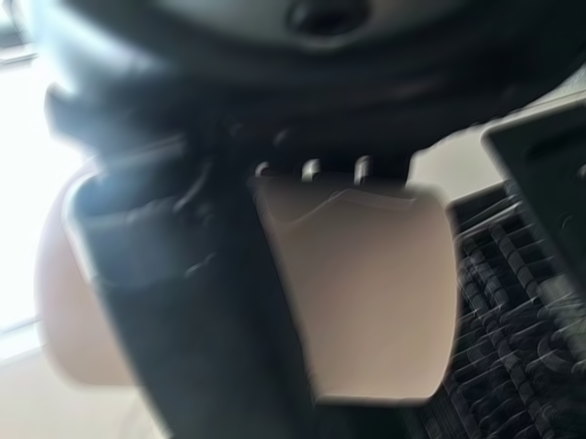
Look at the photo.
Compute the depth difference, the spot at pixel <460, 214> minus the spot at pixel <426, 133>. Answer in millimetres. 420 mm
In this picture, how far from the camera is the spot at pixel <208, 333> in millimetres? 59 mm
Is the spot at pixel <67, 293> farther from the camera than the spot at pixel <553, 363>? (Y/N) N
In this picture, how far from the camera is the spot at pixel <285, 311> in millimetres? 68 mm
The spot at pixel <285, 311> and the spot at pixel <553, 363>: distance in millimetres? 536 mm
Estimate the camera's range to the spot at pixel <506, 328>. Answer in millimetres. 452 mm
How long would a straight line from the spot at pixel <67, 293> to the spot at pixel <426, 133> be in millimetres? 90 mm
